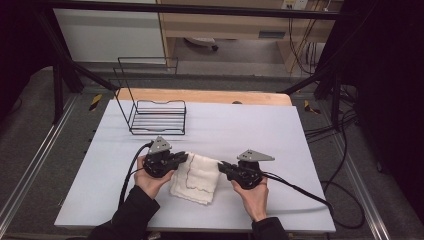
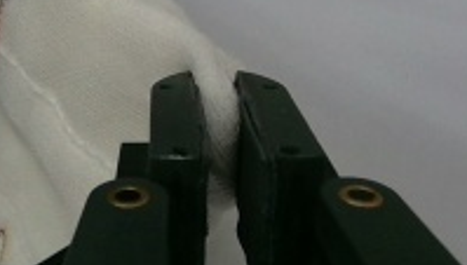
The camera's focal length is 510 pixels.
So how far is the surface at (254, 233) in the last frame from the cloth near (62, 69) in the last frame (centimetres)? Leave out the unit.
7.4
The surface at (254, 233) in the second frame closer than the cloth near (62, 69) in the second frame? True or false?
True
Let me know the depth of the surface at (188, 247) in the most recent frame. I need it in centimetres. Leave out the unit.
7.8
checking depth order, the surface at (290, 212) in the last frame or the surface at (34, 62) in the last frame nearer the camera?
surface at (290, 212) in the last frame
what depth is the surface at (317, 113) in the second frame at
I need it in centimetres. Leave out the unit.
20.7
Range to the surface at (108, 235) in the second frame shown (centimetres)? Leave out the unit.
6.1
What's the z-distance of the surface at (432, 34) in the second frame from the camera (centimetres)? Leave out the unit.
22.0
